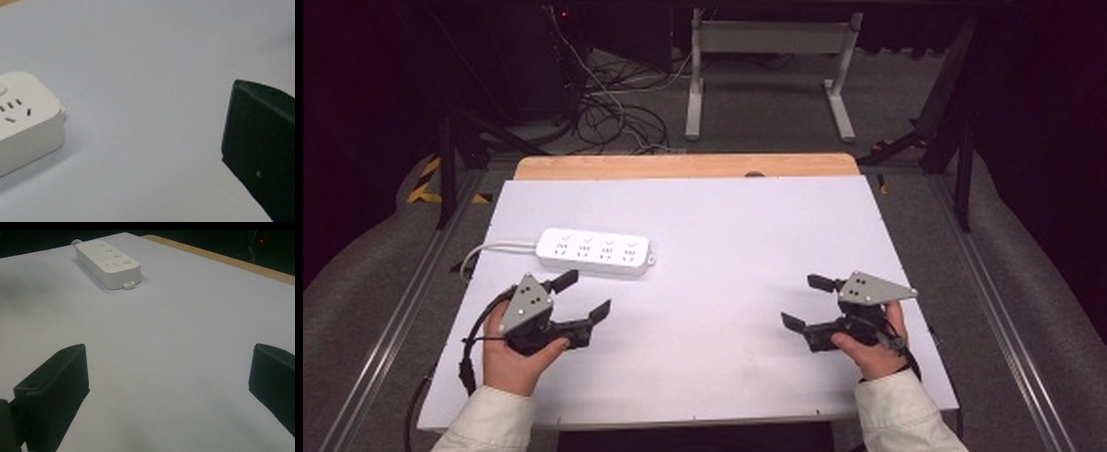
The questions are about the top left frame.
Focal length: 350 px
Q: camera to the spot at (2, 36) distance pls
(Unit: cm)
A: 38 centimeters
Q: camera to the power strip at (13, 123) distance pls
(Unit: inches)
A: 9 inches
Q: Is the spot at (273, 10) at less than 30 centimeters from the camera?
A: no
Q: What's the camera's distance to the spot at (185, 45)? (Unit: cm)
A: 38 centimeters
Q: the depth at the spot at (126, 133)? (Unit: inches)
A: 11 inches
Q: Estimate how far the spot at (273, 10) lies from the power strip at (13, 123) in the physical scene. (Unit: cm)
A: 38 centimeters
